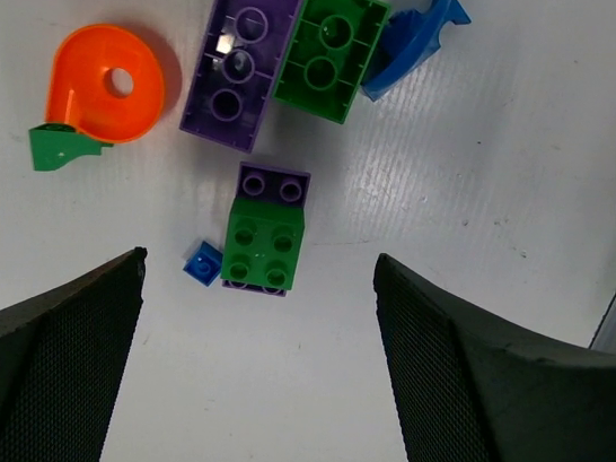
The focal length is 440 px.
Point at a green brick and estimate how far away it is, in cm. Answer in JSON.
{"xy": [340, 25], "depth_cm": 16.9}
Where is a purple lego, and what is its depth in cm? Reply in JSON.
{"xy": [252, 19], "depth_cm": 17.1}
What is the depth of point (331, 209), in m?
0.217
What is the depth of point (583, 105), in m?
0.194
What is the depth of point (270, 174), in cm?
19.4
